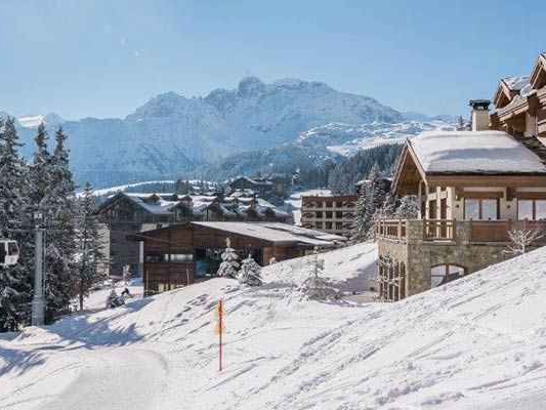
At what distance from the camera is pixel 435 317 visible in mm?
13015

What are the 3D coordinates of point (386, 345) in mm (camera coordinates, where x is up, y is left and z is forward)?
(-2632, -2101, 12543)

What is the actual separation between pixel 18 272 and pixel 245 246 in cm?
2151

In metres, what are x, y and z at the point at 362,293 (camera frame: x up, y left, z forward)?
(-4.62, -4.59, 34.91)

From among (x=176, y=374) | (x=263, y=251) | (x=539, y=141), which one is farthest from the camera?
(x=263, y=251)

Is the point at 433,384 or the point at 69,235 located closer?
the point at 433,384

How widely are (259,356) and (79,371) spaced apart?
6.73 m

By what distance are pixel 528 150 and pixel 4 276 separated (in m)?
30.4

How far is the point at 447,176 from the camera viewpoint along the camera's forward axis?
2546cm

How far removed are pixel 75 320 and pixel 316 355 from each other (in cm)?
2583

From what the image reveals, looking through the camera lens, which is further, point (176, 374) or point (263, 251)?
point (263, 251)

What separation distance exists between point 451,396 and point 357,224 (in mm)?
68964

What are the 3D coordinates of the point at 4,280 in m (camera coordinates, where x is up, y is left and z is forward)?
(-4.73, 16.82, 40.03)

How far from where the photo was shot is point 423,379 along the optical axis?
9220 mm

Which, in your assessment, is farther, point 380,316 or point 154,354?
point 154,354

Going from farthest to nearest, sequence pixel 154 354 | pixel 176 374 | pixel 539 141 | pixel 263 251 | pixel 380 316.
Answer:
pixel 263 251
pixel 539 141
pixel 154 354
pixel 176 374
pixel 380 316

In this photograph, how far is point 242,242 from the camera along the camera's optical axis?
57.7 m

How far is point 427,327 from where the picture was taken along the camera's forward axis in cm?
1241

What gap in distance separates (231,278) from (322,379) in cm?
2701

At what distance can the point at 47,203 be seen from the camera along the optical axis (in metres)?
43.1

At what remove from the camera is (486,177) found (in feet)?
83.5

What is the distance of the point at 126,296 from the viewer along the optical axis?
218ft

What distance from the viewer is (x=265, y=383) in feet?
48.1
